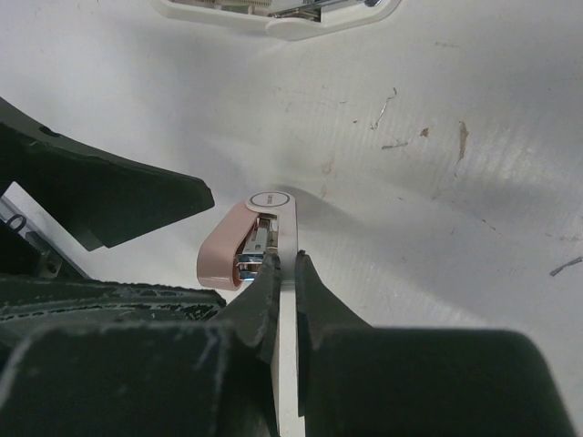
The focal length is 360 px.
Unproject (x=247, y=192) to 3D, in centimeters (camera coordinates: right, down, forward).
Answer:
(-2.9, -1.8, 22.8)

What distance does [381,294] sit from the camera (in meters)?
0.18

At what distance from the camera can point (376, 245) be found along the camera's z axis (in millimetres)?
180

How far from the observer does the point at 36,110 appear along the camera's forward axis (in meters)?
0.41

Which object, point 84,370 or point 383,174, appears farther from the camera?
point 383,174

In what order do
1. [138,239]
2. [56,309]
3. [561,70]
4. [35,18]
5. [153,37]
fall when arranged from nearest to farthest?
[56,309]
[561,70]
[153,37]
[138,239]
[35,18]

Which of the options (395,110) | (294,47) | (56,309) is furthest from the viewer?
(294,47)

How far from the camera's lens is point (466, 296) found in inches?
6.20

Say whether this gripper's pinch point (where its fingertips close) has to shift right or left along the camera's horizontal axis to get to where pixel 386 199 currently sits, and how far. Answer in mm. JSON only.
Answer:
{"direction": "right", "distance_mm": 47}

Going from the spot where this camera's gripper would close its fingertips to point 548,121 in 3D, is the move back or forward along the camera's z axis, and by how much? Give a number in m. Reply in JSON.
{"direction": "back", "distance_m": 0.018}

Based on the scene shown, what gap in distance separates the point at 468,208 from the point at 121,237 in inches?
6.84

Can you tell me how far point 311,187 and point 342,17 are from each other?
84mm

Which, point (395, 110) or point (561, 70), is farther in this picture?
point (395, 110)

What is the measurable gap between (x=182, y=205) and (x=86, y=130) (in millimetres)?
226

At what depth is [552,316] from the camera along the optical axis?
0.14 metres

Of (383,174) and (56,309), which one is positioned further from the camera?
(383,174)

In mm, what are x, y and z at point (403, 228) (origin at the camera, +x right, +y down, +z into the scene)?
(53, 3, 170)

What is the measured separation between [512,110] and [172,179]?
155 millimetres

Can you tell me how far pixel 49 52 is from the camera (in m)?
0.37

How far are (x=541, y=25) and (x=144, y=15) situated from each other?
0.850ft

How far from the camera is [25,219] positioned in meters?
0.48

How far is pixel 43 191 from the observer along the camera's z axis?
0.551ft

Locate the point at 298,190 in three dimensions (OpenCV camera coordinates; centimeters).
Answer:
(0.3, -1.7, 20.4)

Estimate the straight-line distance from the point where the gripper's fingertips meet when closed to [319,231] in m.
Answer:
0.05

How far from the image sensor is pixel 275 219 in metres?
0.17

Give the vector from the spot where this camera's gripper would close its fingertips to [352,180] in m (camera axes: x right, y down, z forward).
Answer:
(0.032, -0.038, 0.034)

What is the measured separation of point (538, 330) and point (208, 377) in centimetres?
15.8
